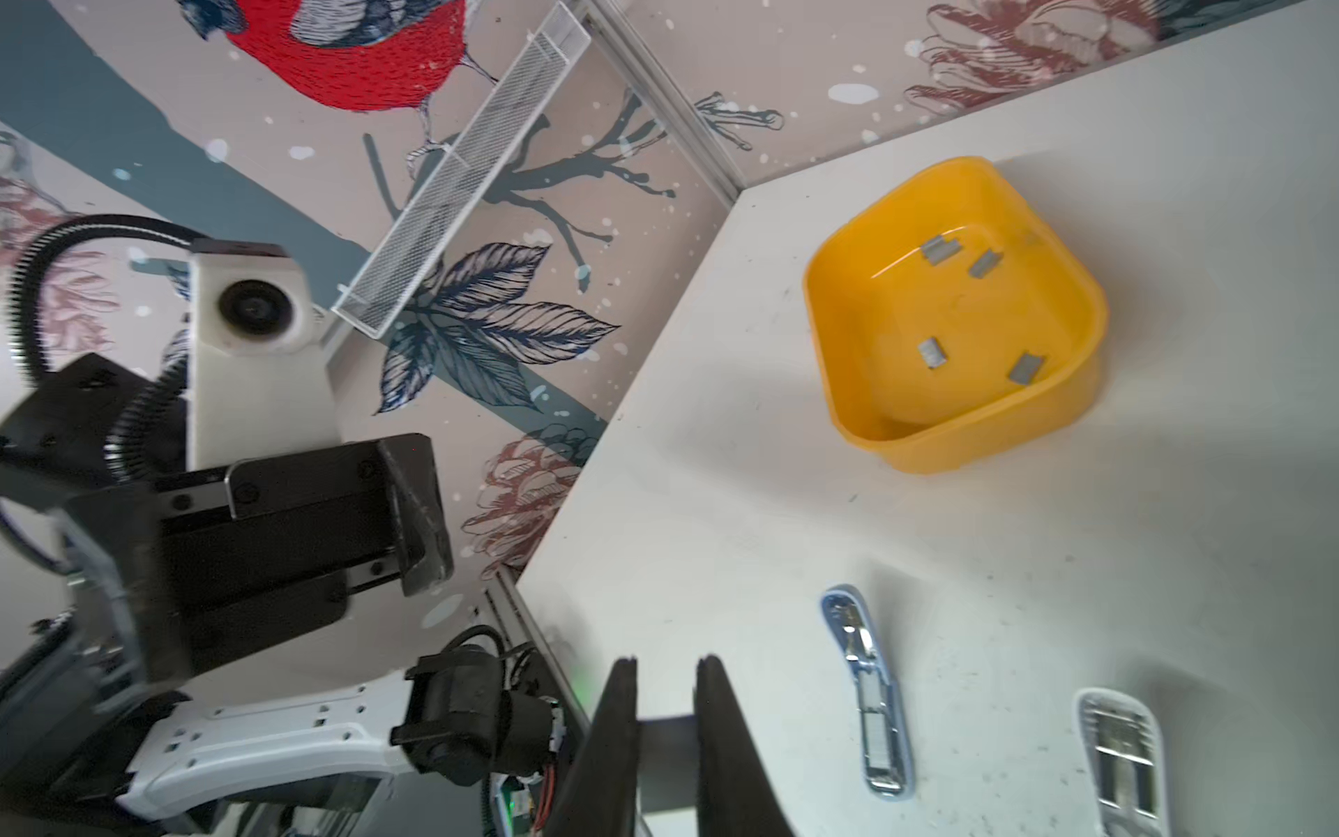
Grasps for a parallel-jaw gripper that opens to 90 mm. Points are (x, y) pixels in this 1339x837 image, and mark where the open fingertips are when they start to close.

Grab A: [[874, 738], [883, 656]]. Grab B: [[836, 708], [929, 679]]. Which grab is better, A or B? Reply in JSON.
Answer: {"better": "B", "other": "too_narrow"}

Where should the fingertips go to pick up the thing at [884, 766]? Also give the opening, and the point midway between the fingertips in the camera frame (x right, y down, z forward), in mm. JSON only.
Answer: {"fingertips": [[845, 695], [916, 697]], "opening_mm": 44, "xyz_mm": [131, 165, 290]}

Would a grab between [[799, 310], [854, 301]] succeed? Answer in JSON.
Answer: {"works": true}

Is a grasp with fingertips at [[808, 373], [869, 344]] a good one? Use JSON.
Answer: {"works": true}

